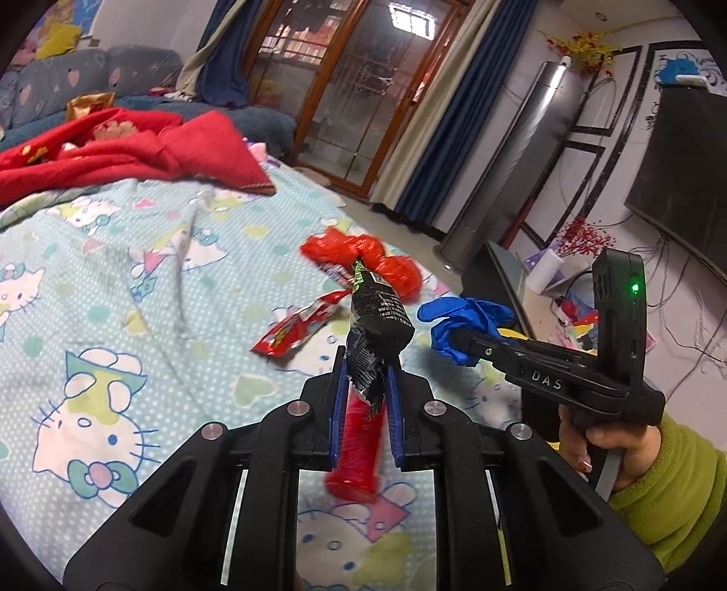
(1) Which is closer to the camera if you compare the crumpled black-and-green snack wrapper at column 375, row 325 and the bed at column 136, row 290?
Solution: I'd say the crumpled black-and-green snack wrapper.
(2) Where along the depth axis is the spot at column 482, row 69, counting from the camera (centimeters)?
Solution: 139.6 cm or so.
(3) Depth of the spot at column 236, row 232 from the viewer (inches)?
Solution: 12.2 in or so.
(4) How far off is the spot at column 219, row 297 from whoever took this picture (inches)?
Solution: I'd estimate 8.8 in.
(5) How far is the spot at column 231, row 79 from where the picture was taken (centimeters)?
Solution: 168.9 cm.
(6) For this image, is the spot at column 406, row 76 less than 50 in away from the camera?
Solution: nope
